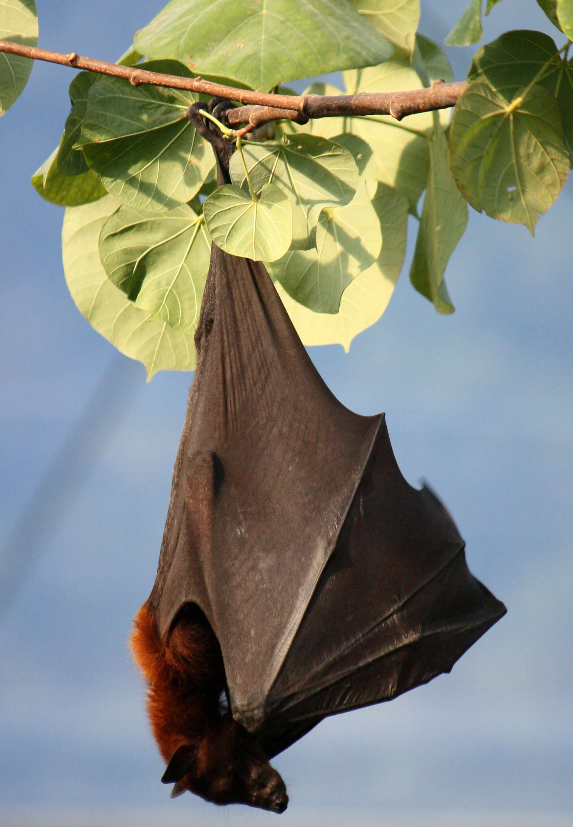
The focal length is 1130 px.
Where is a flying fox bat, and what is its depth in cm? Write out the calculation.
Location: (286, 555)
Opposite edges: (197, 113), (286, 803)
Apparent size = sqrt((286 - 197)^2 + (803 - 113)^2) = 696 px
Real size ≈ 29.6 cm
Distance from the camera = focal length * real size / apparent size = 1130 * 29.6 / 696 = 48.1 cm
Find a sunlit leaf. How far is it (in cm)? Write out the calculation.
Location: (438, 227)
Opposite edges: (437, 118), (438, 312)
Apparent size = sqrt((438 - 437)^2 + (312 - 118)^2) = 194 px
Real size ≈ 8.0 cm
Distance from the camera = focal length * real size / apparent size = 1130 * 8.0 / 194 = 46.6 cm
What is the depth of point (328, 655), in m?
0.462
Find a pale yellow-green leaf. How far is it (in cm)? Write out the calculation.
Location: (115, 301)
Opposite edges: (64, 218), (165, 369)
Apparent size = sqrt((165 - 64)^2 + (369 - 218)^2) = 182 px
Real size ≈ 8.3 cm
Distance from the camera = focal length * real size / apparent size = 1130 * 8.3 / 182 = 51.5 cm
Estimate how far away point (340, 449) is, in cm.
48.7
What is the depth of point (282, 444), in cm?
48.6
